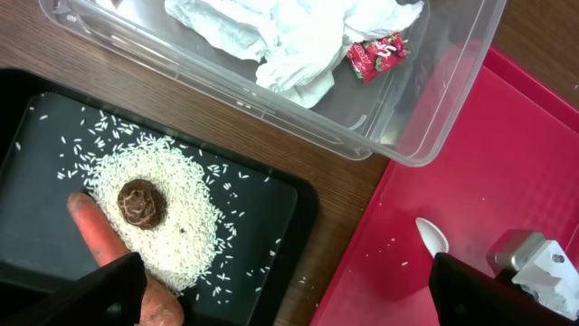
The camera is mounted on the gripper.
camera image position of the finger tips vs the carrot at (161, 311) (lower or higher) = higher
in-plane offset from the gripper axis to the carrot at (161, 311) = 10.7 cm to the left; 14.5 cm down
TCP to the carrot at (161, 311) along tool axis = 9.4 cm
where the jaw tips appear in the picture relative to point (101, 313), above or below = above
